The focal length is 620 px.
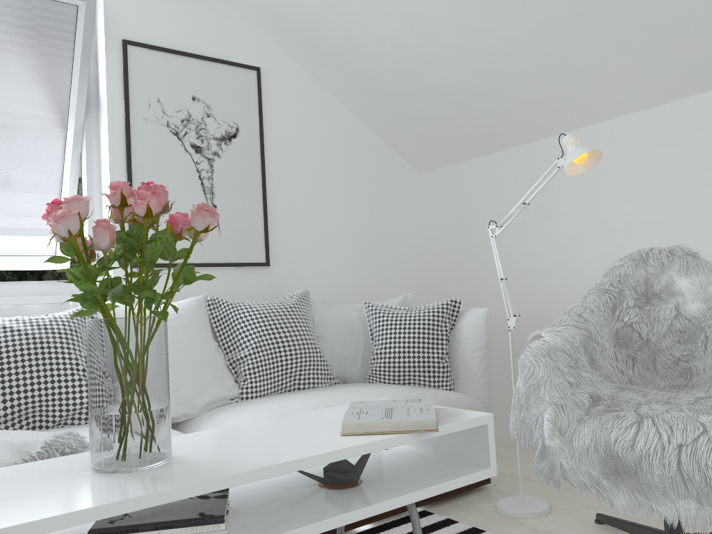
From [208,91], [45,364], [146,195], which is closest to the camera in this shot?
[146,195]

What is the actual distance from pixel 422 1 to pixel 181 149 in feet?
4.35

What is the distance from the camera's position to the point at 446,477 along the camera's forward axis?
5.06 ft

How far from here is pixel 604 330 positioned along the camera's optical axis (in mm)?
2157

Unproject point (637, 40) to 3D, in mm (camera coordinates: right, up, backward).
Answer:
(1142, 919, -2503)

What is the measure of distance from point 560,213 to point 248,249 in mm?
1614

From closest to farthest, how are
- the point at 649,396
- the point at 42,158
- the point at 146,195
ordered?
1. the point at 146,195
2. the point at 649,396
3. the point at 42,158

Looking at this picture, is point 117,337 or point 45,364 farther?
point 45,364

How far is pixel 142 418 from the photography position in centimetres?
124

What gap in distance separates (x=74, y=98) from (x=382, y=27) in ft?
4.85

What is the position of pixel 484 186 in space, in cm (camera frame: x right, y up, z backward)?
(74, 46, -356)

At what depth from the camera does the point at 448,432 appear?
1519 mm

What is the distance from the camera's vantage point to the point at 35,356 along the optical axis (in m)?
2.10

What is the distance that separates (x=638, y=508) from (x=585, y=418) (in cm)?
26

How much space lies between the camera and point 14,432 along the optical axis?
1.80 metres

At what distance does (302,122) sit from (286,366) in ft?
4.98

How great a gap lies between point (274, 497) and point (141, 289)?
23.5 inches

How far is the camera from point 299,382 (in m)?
2.61

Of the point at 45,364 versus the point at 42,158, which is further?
the point at 42,158

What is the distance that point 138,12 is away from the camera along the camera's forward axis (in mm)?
2945

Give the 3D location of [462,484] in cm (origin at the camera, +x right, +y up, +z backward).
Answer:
(26, -54, -153)

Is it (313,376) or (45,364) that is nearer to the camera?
(45,364)

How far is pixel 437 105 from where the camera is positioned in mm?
3326
